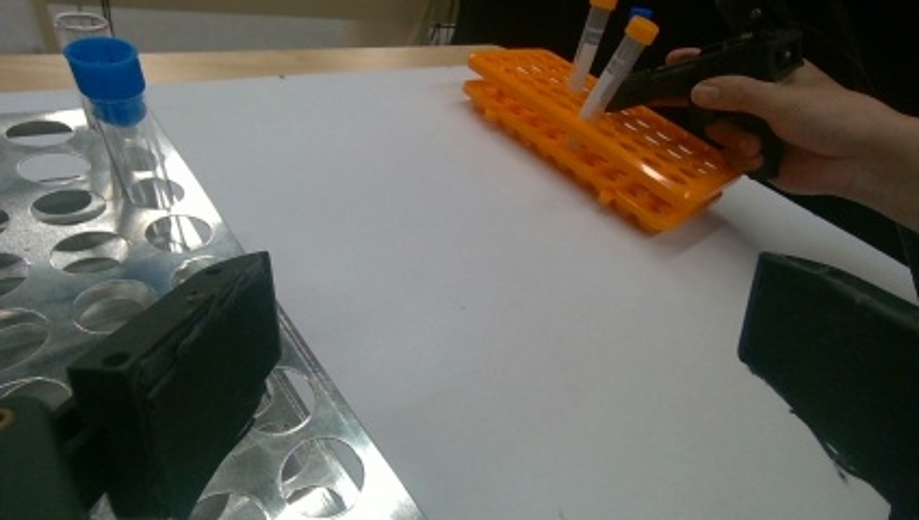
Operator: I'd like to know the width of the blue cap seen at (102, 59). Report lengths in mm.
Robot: 16 mm
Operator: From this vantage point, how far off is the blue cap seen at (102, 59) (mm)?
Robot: 127 mm
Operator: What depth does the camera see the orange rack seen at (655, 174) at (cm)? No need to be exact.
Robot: 35 cm
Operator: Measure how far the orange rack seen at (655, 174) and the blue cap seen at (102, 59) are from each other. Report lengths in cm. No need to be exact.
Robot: 33 cm
